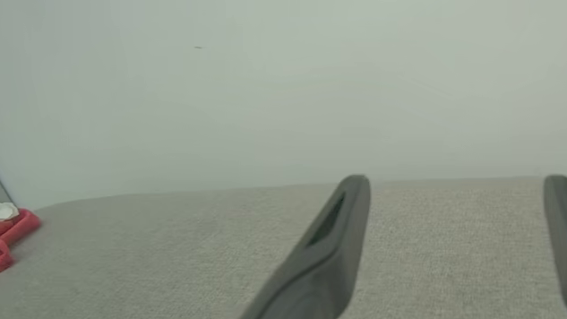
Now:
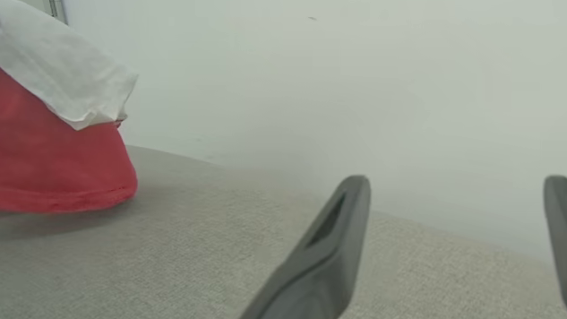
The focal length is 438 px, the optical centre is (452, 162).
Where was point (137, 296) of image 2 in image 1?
[139, 278]
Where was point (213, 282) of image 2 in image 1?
[191, 255]
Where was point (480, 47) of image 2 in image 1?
[343, 37]
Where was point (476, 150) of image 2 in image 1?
[367, 119]
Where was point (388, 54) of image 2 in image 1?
[272, 61]
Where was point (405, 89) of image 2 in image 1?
[295, 86]
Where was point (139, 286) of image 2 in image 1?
[137, 273]
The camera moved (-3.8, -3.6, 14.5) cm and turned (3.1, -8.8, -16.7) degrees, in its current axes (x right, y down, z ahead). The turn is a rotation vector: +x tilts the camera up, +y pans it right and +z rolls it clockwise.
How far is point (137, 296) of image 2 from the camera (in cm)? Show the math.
Same point in image 1: (139, 278)
Lens distortion: too large to triangulate
Depth ≈ 27.5 cm
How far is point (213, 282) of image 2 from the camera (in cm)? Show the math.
Same point in image 1: (191, 255)
Lens distortion: small
Corrected for the turn = (191, 255) rotated by (-3.1, 8.8, 16.7) degrees = (255, 207)
Disparity in y = 207 - 282 = -75 px
Pixels from centre = 207 - 162 = 45 px
Depth = (focal length × move down - pixels from centre × move ahead) / disparity = (438 × (-3.6) - 45 × 14.5) / (-75) = (-1576.8 - 652.5) / (-75) = -2229.3 / (-75) = 29.7 cm
